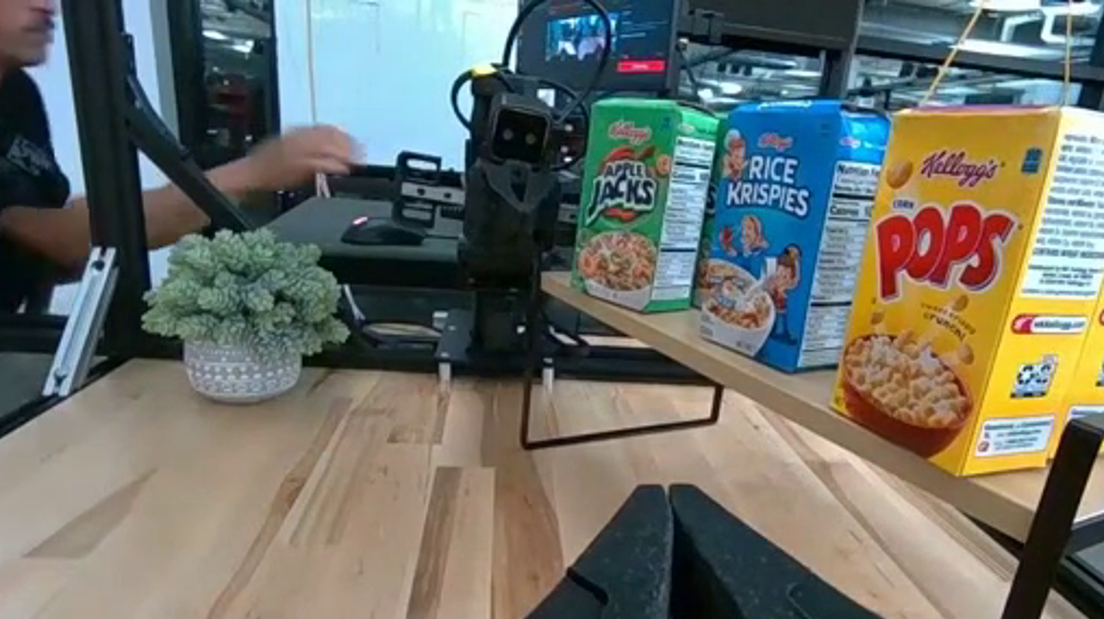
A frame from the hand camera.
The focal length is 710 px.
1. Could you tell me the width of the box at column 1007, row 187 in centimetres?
about 7.8 centimeters
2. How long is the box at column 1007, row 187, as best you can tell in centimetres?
about 11.9 centimeters
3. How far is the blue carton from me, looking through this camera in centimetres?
about 32.1 centimeters
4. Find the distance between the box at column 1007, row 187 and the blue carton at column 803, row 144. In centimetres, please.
about 11.8 centimeters
